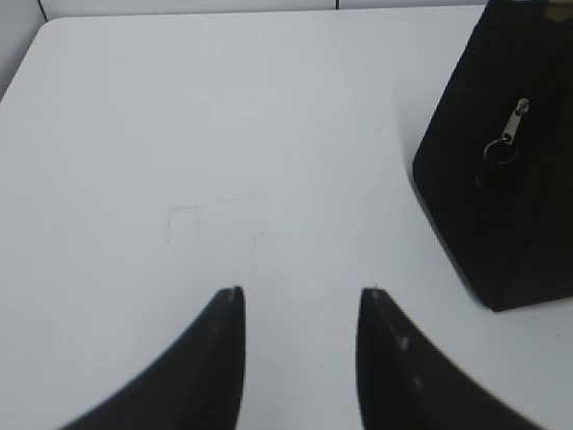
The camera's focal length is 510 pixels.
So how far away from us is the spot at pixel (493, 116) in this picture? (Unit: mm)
329 mm
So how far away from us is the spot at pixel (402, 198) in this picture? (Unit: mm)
448 mm
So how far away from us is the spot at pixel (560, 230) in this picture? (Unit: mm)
312 mm
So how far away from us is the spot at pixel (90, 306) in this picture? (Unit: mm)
394 mm
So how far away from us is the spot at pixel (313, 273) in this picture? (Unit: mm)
402 mm
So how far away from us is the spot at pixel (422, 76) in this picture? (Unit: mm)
567 mm
